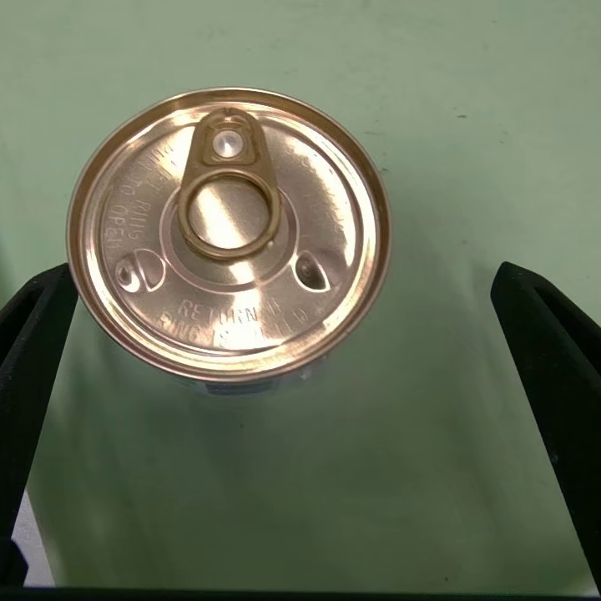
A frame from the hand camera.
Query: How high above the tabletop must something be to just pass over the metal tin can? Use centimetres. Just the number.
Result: 3.7
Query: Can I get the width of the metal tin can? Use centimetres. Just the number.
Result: 6.5
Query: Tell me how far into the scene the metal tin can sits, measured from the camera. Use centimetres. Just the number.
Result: 11.1
